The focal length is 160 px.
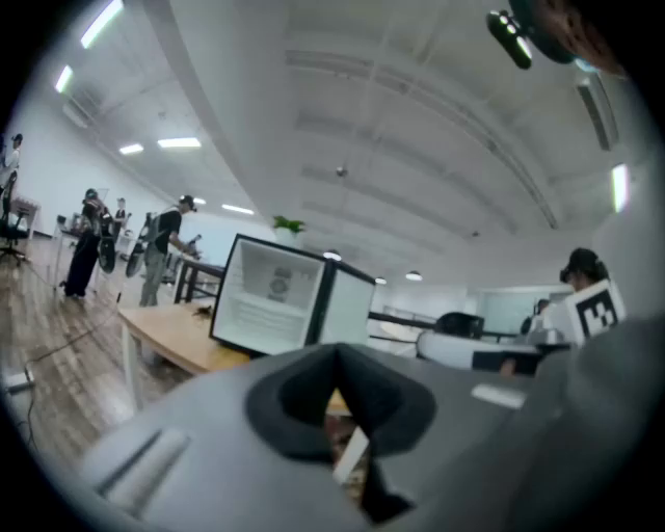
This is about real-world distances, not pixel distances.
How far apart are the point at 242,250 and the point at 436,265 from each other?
5875mm

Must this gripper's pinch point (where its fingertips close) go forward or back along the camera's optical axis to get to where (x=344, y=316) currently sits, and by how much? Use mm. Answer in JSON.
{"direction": "forward", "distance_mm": 553}

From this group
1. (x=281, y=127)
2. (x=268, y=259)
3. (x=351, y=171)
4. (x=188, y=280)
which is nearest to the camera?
(x=268, y=259)

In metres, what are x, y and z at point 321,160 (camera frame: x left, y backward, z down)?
(0.243, -2.786, -2.085)

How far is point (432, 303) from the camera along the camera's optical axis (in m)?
4.942

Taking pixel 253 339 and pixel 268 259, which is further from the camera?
pixel 268 259

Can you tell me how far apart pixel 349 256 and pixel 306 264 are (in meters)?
5.227

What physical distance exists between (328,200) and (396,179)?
179.0 centimetres

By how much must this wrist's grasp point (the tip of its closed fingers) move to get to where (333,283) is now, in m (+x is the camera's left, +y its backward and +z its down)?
(0.011, -0.481, 0.016)

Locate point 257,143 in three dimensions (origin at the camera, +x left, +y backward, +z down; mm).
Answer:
(898, -1461, -1422)

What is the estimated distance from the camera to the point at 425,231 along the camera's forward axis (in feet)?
13.870

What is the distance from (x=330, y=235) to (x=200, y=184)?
415.2 centimetres

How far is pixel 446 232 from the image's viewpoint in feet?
13.228

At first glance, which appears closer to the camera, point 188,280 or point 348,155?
point 188,280

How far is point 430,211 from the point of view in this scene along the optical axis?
3.442 meters

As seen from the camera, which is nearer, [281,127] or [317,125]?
[281,127]

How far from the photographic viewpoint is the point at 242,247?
2.017ft

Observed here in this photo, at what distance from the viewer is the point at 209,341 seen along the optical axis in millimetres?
522

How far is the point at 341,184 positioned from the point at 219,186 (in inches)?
119.45

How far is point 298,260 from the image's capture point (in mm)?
660

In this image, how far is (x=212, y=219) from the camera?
4.112 metres

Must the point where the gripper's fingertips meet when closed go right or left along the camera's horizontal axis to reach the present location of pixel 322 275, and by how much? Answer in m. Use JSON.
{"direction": "left", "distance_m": 0.051}

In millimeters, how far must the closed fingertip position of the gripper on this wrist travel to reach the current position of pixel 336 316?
533

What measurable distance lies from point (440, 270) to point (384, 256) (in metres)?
2.141

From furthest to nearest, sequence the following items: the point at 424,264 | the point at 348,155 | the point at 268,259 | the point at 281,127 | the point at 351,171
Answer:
the point at 424,264 → the point at 351,171 → the point at 348,155 → the point at 281,127 → the point at 268,259

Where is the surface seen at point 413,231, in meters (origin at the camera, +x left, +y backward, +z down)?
(-2.378, -4.362, -1.013)

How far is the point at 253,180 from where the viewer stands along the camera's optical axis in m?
1.741
